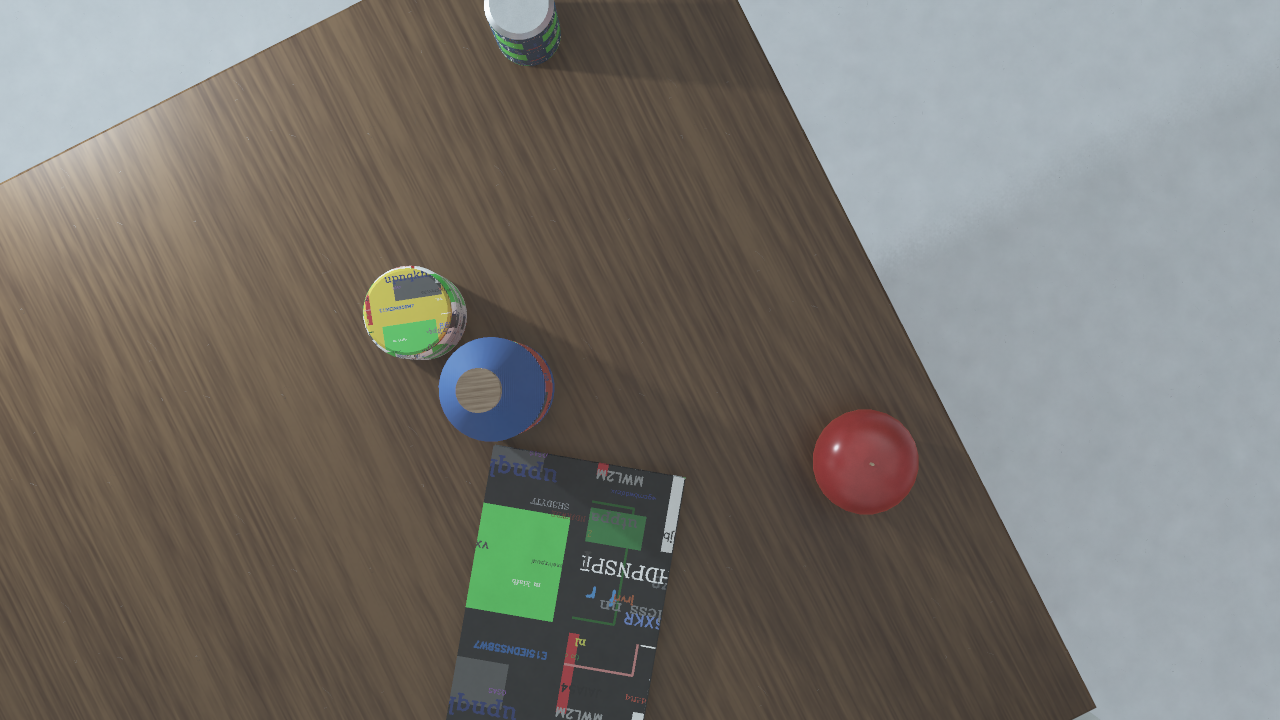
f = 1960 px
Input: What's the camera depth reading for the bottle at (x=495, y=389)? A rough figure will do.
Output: About 1.3 m from the camera.
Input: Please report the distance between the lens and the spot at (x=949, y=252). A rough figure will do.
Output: The spot at (x=949, y=252) sits about 2.4 m away.
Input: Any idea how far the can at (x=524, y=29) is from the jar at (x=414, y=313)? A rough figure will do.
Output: Somewhere around 0.2 m.
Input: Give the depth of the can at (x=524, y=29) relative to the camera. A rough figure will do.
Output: About 1.5 m.
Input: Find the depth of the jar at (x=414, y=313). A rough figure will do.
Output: It's roughly 1.5 m from the lens.
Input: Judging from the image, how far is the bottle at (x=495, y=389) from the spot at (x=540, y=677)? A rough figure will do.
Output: Estimated: 0.4 m.
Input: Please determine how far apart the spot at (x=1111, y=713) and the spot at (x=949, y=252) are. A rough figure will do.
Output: Looks like 0.6 m.
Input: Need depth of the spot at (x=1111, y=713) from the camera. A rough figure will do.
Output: It's 2.4 m away.
